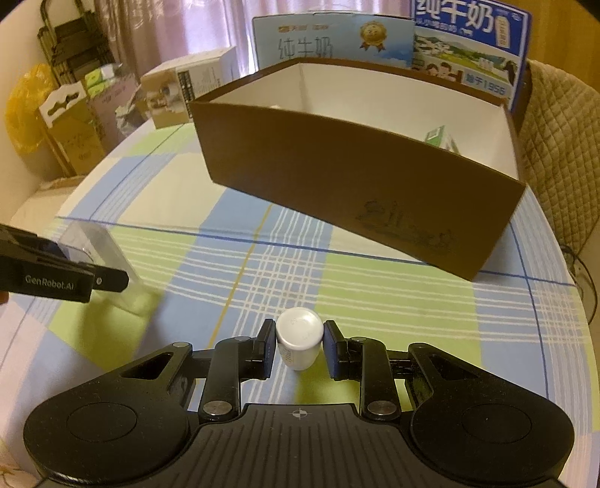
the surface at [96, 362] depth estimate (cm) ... 21
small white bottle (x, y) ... [299, 339]
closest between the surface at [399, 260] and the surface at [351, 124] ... surface at [351, 124]
